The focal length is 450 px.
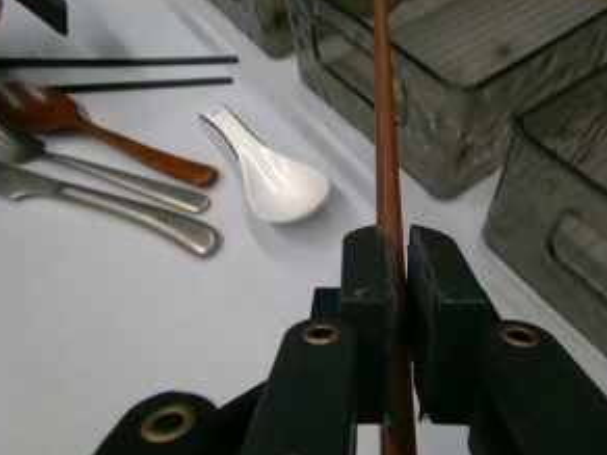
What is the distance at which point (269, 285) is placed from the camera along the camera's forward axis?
0.752ft

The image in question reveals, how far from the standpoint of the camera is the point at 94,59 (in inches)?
14.51

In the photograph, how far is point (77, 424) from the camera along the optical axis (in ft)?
0.671

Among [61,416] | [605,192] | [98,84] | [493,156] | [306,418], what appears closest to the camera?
[306,418]

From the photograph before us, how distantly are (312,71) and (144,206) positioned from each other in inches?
5.27

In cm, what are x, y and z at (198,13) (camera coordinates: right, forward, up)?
(-8.8, 39.5, 18.3)

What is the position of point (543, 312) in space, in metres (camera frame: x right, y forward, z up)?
(0.111, 0.198, -0.039)

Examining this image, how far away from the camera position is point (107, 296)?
0.792ft

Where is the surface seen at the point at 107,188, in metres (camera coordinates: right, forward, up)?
(-0.117, 0.285, 0.024)

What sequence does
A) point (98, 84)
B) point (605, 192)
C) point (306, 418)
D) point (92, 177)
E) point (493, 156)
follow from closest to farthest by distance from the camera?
1. point (306, 418)
2. point (605, 192)
3. point (493, 156)
4. point (92, 177)
5. point (98, 84)

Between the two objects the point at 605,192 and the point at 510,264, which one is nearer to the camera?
the point at 605,192

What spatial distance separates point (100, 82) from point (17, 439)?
25.2cm

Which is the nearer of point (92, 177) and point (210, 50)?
point (92, 177)

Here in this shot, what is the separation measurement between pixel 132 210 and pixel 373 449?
18.2 cm

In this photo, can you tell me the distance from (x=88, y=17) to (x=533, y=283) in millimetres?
421

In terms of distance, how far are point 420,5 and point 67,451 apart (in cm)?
35.7

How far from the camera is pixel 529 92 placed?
0.679ft

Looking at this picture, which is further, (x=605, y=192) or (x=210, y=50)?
(x=210, y=50)

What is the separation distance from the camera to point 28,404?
8.43 inches

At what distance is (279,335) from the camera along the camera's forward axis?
21.3 centimetres

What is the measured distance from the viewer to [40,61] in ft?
1.240

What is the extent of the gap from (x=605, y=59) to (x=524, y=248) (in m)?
0.127

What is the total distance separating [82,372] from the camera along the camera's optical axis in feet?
0.716
